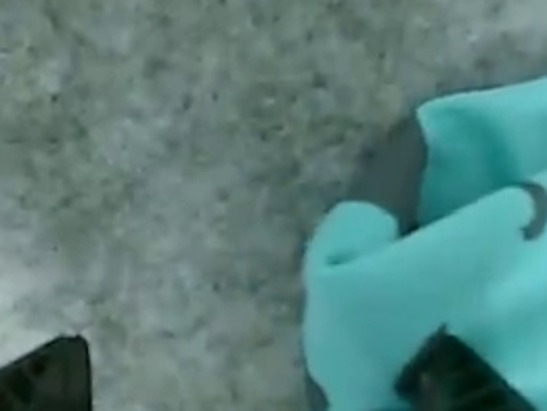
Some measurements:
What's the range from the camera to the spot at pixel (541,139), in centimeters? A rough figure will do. The camera is 13 cm from the spot at pixel (541,139).
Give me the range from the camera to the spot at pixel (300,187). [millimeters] The depth is 136 mm.
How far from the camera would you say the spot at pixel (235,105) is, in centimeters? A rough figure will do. Somewhere near 13 cm.
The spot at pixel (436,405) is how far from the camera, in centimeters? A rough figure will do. Somewhere near 12 cm.
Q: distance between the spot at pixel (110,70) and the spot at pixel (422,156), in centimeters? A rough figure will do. Roughly 4 cm.
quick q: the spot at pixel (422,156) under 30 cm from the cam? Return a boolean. True
